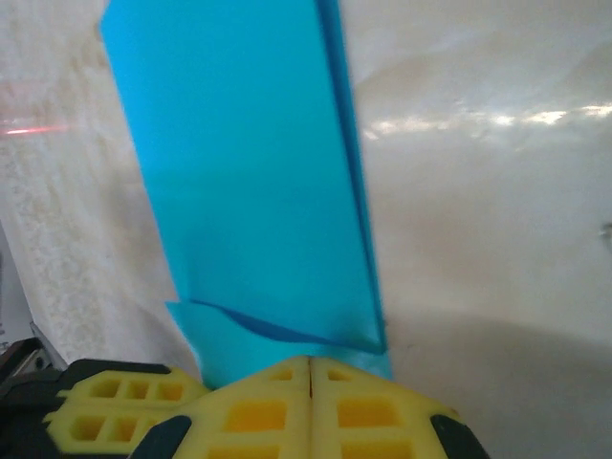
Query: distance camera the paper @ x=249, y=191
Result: 10.4 cm
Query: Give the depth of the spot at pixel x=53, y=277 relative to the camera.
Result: 35.9 cm
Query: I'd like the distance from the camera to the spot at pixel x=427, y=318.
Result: 7.5 cm
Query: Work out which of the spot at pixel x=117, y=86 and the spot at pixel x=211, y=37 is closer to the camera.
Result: the spot at pixel x=211, y=37
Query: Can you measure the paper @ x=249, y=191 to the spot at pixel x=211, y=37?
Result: 4.1 cm
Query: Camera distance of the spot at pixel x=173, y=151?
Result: 12.8 cm
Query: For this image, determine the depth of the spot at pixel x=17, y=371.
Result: 15.9 cm
